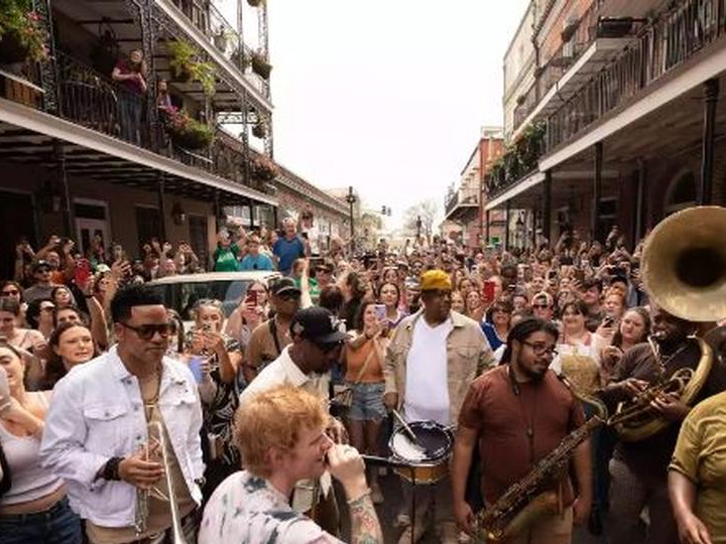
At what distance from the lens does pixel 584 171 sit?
1414cm

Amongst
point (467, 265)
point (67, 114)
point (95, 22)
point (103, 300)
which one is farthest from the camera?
point (467, 265)

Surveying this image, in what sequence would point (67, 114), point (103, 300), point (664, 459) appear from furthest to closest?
1. point (67, 114)
2. point (103, 300)
3. point (664, 459)

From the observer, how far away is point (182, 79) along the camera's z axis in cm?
1295

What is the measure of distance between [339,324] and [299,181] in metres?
32.3

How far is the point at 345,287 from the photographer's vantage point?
6.19 m

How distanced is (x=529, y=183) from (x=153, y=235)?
1213 centimetres

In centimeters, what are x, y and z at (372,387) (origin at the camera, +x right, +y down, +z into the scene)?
(9, 100, 450)

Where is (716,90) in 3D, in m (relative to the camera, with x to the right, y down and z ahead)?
(4.04, -2.08, 5.57)

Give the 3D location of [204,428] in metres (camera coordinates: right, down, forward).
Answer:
(-1.00, 1.00, 3.39)

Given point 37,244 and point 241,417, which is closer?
point 241,417

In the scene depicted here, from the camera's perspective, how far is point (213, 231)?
22202 millimetres

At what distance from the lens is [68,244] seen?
7.59 meters

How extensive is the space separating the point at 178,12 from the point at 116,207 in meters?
5.25

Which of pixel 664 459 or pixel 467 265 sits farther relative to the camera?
pixel 467 265

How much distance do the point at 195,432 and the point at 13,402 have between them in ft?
2.75

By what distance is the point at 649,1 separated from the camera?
12.0m

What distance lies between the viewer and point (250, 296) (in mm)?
5051

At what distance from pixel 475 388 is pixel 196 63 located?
12593 mm

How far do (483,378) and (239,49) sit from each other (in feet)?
62.8

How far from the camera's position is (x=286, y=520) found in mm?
1472

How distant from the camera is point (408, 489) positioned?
387cm

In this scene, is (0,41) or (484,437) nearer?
(484,437)
